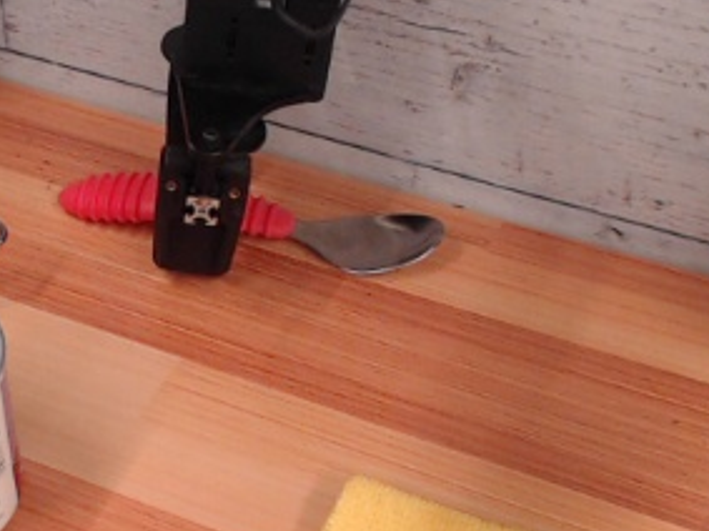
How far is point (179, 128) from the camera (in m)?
0.545
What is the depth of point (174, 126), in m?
0.544
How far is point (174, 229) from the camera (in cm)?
50.1
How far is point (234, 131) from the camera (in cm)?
46.2
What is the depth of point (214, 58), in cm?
47.5
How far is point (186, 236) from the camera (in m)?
0.503
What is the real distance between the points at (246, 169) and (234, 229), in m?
0.023
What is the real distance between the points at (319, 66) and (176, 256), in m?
0.079
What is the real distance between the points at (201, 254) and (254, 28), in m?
0.079
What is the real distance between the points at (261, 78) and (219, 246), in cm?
5.8
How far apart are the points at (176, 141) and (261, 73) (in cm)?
7.6
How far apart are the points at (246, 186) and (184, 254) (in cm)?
4.2
